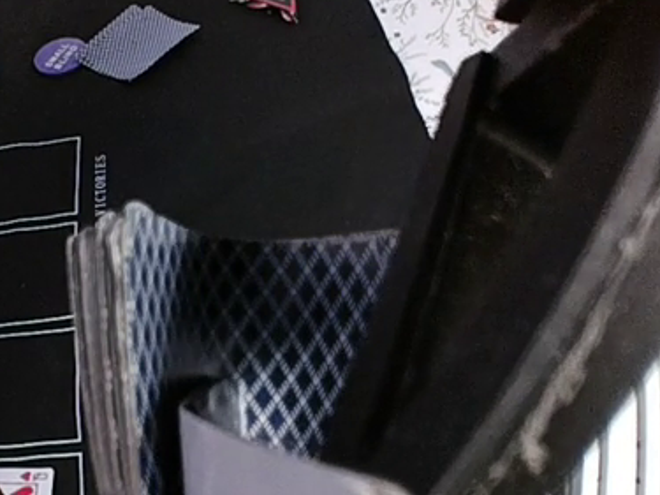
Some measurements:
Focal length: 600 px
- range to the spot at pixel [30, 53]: 17.7in
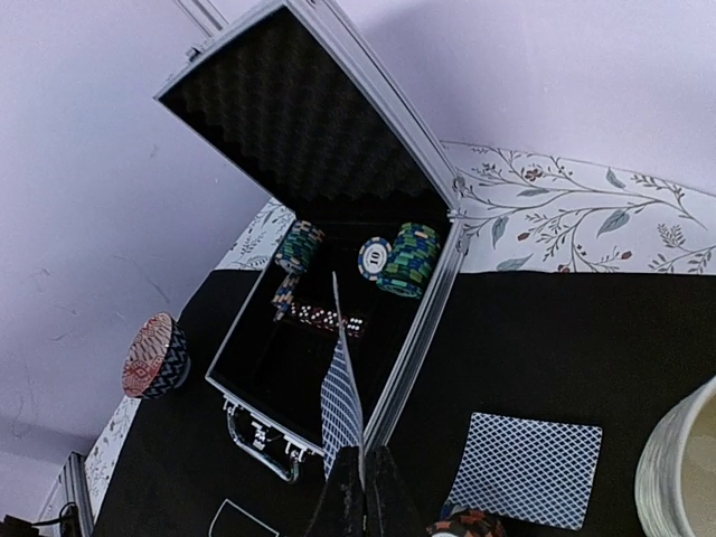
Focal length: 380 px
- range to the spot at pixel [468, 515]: 7.0in
